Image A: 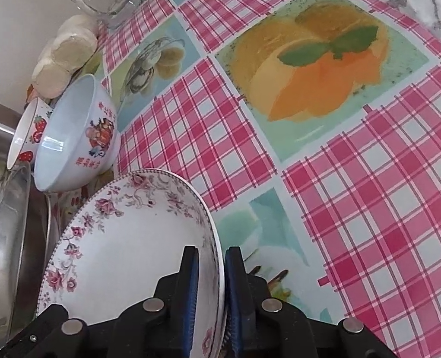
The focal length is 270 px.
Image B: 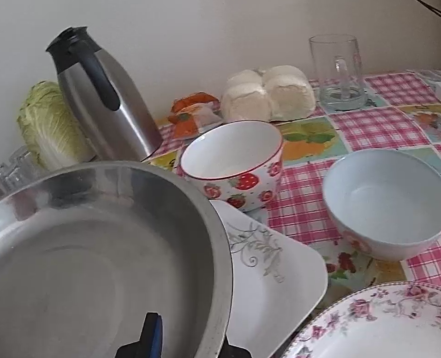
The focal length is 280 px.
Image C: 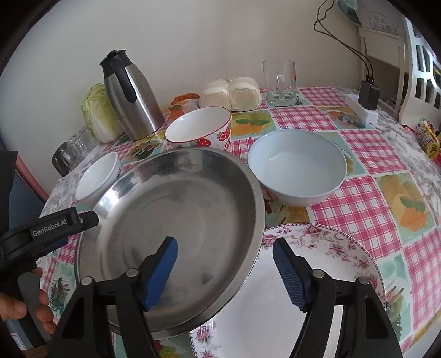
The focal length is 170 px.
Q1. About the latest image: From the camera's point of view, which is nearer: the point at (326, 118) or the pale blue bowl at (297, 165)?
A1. The pale blue bowl at (297, 165).

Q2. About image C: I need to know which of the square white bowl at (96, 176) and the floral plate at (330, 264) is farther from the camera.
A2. The square white bowl.

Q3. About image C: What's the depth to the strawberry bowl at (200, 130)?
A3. 29.1 centimetres.

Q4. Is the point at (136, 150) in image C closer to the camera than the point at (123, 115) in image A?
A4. No.

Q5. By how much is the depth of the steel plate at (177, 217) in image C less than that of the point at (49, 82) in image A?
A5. 18.3 centimetres.

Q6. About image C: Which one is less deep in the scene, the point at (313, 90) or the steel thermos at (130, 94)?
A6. The steel thermos at (130, 94).

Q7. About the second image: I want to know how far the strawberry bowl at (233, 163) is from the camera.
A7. 33.8 centimetres.

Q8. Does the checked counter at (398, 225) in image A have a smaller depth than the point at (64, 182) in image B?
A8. Yes.

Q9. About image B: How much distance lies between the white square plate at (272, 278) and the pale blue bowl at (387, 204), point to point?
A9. 12.3 centimetres.

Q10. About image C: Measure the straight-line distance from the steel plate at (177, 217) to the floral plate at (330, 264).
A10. 17.3 centimetres.

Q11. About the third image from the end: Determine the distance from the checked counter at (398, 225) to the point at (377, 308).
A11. 3.7 centimetres.

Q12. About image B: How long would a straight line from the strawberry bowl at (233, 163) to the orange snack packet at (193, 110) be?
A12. 17.5 centimetres.

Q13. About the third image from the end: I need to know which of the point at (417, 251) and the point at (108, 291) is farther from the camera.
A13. The point at (108, 291).

